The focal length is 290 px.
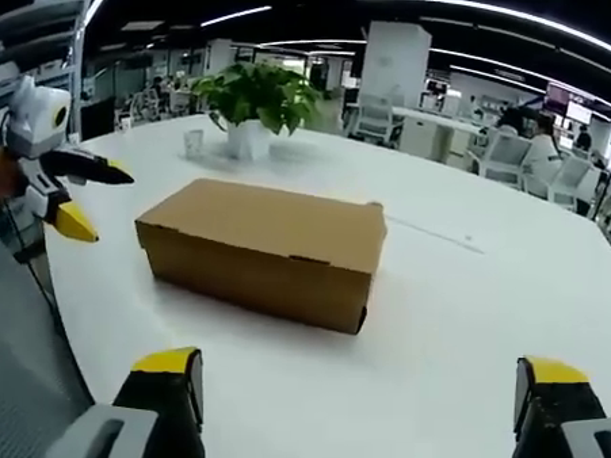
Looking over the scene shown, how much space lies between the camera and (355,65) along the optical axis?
5219 millimetres

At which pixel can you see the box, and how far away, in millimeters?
[267,247], 284 millimeters

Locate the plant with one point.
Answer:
(259, 99)

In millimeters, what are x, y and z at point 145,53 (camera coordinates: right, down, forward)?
(-3882, -3861, 4903)

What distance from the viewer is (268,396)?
0.230 metres

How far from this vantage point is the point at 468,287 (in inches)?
14.47

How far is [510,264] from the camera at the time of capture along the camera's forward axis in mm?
418

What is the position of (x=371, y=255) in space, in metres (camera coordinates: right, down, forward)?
(0.066, 0.027, 0.278)

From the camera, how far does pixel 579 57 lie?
8.789 ft

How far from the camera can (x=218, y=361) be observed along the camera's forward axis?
26.1 cm

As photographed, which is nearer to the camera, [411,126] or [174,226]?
[174,226]

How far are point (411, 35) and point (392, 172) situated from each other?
18.012 ft

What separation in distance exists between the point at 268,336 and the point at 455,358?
0.207 meters

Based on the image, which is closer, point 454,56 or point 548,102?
point 548,102

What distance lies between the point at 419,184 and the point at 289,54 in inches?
231.26

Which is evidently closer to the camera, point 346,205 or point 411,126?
point 346,205

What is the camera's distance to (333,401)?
226mm

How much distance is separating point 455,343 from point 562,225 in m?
0.668

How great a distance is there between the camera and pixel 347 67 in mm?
5260
